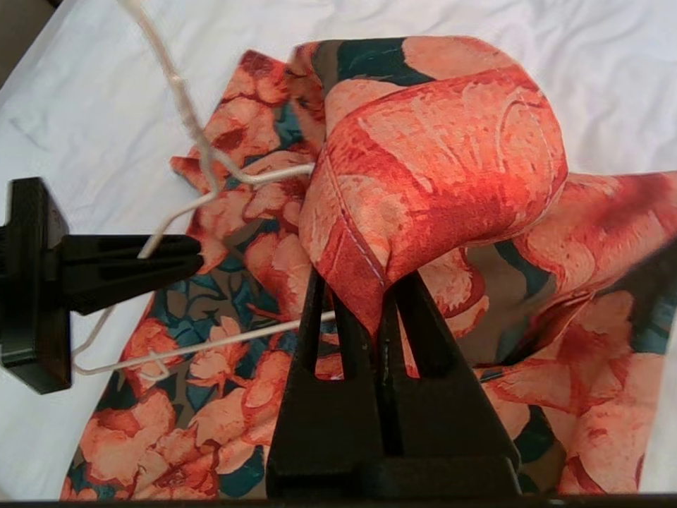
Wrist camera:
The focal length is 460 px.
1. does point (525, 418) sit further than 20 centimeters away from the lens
Yes.
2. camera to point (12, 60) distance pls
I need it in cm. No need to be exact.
Approximately 87 centimeters.
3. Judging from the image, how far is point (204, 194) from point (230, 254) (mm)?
Close to 78 millimeters.
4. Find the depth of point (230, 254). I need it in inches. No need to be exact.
Approximately 18 inches.
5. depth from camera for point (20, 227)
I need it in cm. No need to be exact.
23 centimeters.
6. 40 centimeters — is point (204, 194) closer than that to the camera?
No.
